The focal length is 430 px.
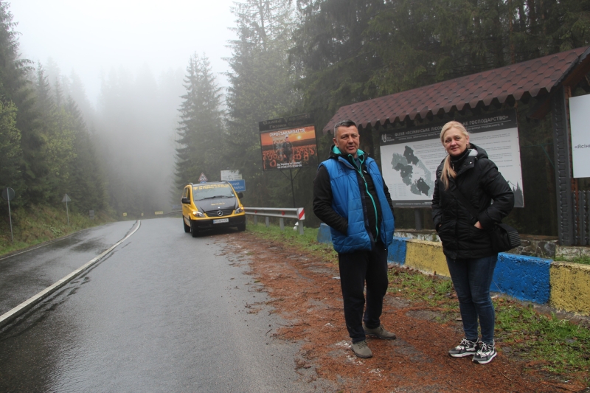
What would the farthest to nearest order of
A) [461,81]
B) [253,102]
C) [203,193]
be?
[253,102]
[203,193]
[461,81]

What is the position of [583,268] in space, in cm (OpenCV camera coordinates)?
(295, 73, 438)

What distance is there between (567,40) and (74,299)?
37.7 feet

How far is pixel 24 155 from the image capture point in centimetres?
2991

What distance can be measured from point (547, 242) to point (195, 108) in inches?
1958

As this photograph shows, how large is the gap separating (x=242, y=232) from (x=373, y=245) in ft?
44.4

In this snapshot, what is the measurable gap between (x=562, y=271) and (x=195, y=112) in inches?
2014

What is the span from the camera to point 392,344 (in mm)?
4211

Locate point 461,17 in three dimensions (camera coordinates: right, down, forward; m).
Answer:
(4.26, -4.59, 10.99)

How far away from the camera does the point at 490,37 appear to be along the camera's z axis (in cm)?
1160

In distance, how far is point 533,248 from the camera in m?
7.37

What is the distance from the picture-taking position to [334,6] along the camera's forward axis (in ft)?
50.5

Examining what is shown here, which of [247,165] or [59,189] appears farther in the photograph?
[59,189]

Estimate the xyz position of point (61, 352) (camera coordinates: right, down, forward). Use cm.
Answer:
(-258, 172, 474)

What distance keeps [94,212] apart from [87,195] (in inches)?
93.4

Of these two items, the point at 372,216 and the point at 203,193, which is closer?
the point at 372,216

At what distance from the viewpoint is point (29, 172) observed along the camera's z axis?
29.0 m

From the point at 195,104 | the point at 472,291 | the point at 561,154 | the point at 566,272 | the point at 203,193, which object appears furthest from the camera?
the point at 195,104

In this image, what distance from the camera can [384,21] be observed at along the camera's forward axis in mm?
12773

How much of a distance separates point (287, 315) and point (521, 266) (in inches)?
114

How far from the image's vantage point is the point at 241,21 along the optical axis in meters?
40.1

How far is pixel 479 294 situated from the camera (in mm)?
3607

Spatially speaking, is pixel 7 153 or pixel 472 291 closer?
pixel 472 291
